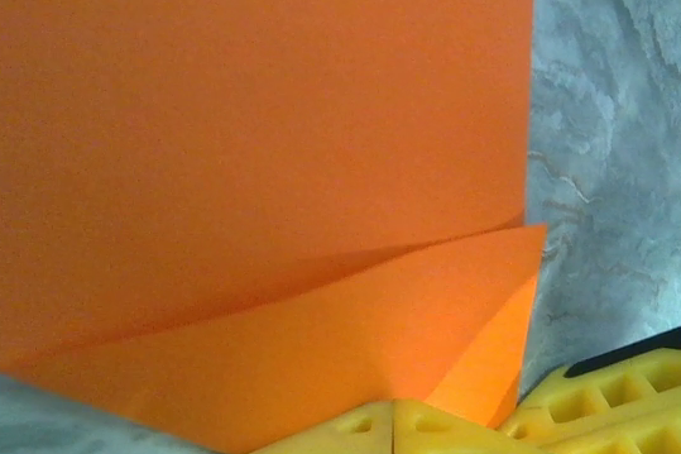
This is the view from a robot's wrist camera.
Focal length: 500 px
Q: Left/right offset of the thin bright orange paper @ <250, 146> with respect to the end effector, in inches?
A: Something like 0.8 inches left.
